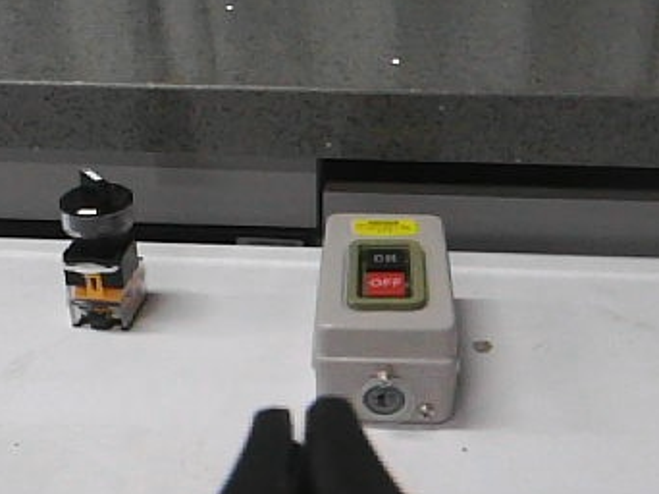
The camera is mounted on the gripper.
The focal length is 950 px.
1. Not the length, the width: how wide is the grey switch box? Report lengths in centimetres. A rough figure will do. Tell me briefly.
Something like 6 cm.
